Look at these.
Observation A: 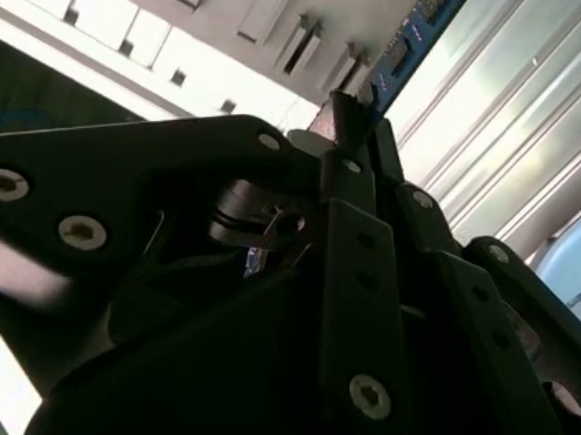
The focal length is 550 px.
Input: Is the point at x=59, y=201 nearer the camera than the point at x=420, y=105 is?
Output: Yep.
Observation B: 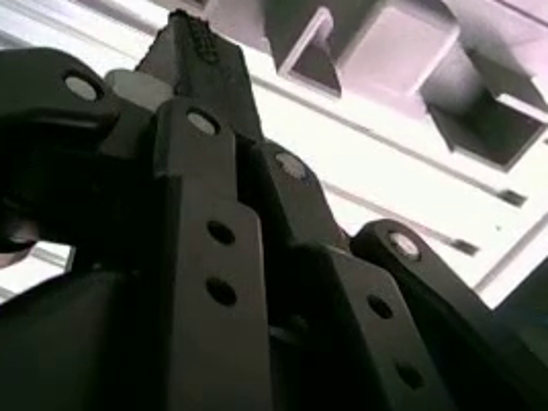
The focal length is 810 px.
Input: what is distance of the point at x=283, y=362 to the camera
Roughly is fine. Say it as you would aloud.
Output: Ten centimetres.
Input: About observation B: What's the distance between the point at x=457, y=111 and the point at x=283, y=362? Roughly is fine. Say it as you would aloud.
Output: Thirty-five centimetres.
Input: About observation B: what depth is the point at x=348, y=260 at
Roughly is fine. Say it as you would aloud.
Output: Eleven centimetres.
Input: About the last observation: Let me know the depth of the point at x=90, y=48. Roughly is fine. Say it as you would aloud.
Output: Thirty-nine centimetres.
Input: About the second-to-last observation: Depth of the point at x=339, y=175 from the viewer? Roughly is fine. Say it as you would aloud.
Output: Twelve centimetres.
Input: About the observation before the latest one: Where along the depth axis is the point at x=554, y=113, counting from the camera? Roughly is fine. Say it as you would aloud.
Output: Thirty-seven centimetres.
